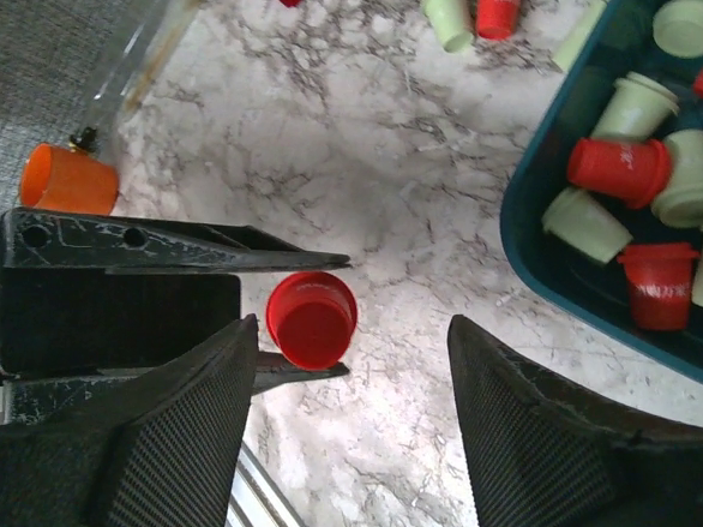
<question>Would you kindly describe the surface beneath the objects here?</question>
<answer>The surface is white with grey, marble-like veining.</answer>
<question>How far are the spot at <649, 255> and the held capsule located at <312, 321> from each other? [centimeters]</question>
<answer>18.0 cm.</answer>
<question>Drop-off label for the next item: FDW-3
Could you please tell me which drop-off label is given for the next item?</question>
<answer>FDW-3</answer>
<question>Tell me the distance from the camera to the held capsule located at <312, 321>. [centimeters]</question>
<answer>16.0 cm.</answer>
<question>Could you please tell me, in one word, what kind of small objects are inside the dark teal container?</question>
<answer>Cups</answer>
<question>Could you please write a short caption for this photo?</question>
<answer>A gripper reaches over a table where small red, orange and pale cups are scattered about.</answer>
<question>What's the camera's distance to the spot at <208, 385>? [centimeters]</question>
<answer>10.2 cm.</answer>
